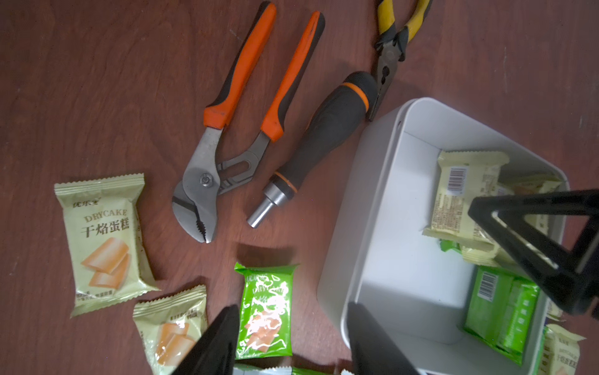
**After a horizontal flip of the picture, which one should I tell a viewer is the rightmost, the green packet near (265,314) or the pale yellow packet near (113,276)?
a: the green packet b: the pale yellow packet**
b

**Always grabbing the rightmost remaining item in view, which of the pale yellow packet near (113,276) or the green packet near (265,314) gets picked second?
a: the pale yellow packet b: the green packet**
a

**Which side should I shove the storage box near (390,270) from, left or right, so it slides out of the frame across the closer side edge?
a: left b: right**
a

